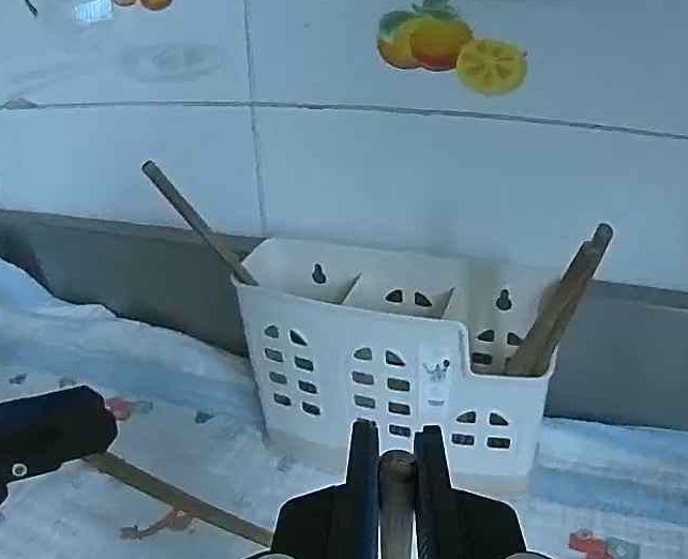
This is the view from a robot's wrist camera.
### Guess how far the surface at 602,210 is from the lens. [m] Just the number.
0.414

### Find the difference in distance from the camera, the surface at 257,135 versus the chopstick at 395,558. [m] Just the number.
0.365

### Say how far the chopstick at 395,558 is from the surface at 53,526. [m] Just the number.
0.367

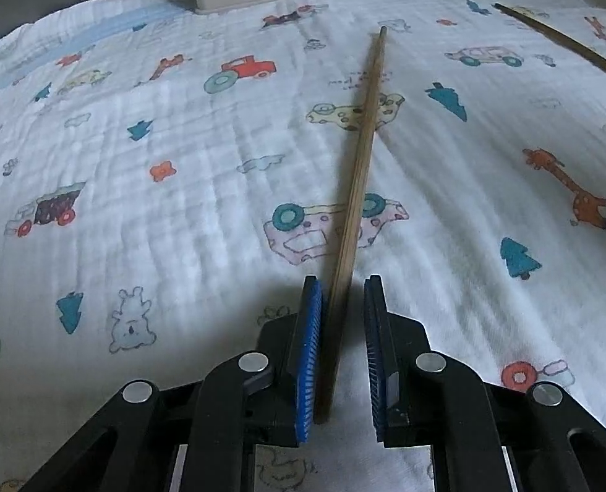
### Guess how far the wooden chopstick at 365,146 is from the lens. [m] Just the number.
0.165

### Find the difference in distance from the camera, the printed white cloth at 158,139 versus the surface at 396,216. [m] Just the number.
0.043

### Say how far the printed white cloth at 158,139 is from the wooden chopstick at 365,146. [m] Just the number.
0.109

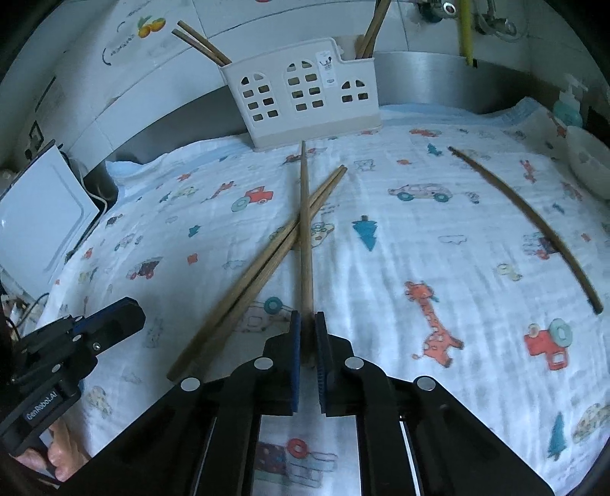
### Guess how far the white house-shaped holder at 305,91 is from the lens. [m] Just the number.
0.241

### Find the difference in distance from the camera, the surface at 406,296 versus the surface at 276,432. [m] Just the number.
0.031

### Say how far the white house-shaped holder at 305,91 is from the light wooden chopstick at 305,229. [m] Just the number.
0.201

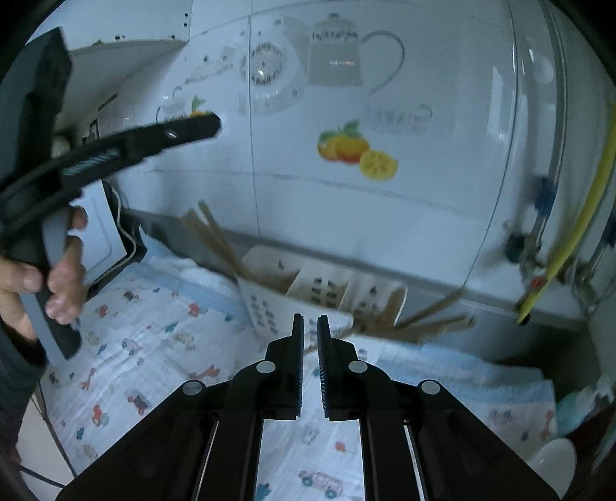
### Guess how far the surface at 162,299 is from the lens. [m] Just the number.
0.416

### Say how far the tiled wall at 385,216 is from the patterned cloth at 146,347. [m] Just the number.
0.432

